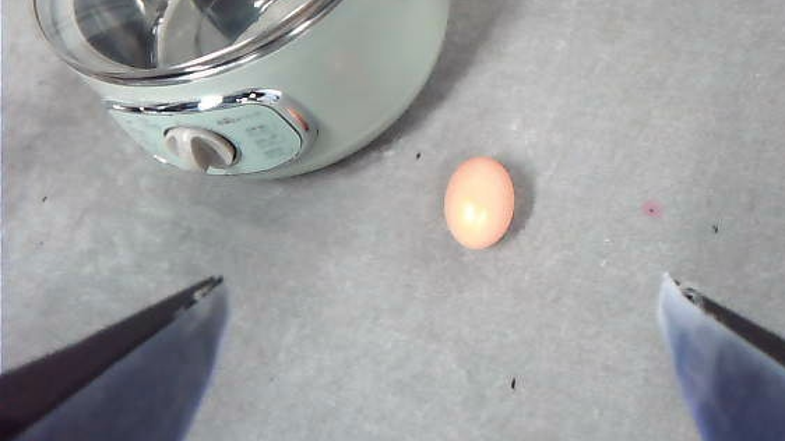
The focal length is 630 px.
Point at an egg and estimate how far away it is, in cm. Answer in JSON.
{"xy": [479, 198], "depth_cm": 37.1}
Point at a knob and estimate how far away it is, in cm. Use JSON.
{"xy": [203, 150], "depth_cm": 36.9}
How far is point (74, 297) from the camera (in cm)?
44.3
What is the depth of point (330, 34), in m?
0.341
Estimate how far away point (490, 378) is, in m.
0.361
